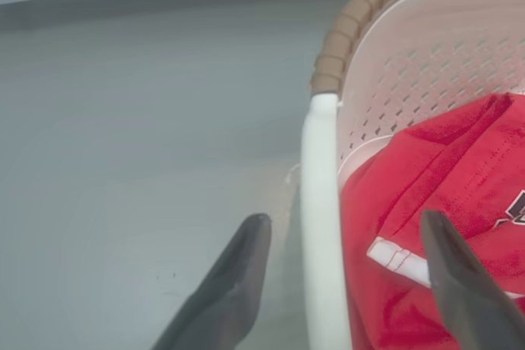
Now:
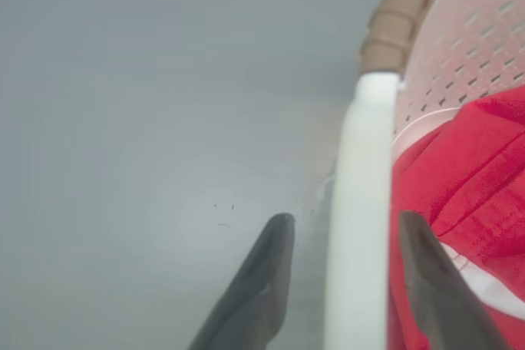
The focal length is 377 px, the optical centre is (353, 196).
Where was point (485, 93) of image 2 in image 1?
[411, 122]
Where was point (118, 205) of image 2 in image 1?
[91, 248]
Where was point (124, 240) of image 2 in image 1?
[99, 281]
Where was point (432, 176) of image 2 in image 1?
[375, 193]
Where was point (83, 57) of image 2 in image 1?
[52, 115]
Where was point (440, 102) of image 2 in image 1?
[376, 131]
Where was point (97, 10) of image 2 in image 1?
[65, 74]
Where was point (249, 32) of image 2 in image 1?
[207, 86]
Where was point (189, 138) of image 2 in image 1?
[158, 181]
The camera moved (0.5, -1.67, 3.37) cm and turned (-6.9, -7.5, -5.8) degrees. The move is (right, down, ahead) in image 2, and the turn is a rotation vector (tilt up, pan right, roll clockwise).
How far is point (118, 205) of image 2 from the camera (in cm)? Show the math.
Match in image 1: (91, 248)
Lens distortion: small
Corrected for the turn = (91, 248) rotated by (6.9, 7.5, 5.8) degrees = (158, 178)
Shift in x = 158 - 118 = 40 px
Pixels from centre = 158 - 353 = -195 px
Depth = (focal length * move right - pixels from centre * move ahead) / shift = (377 * 0.5 - (-195) * 3.37) / 40 = (188.5 - (-657.15)) / 40 = 845.65 / 40 = 21.1 cm
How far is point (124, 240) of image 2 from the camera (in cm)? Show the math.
Match in image 1: (99, 281)
Lens distortion: too large to triangulate
Estimated depth: about 21.7 cm
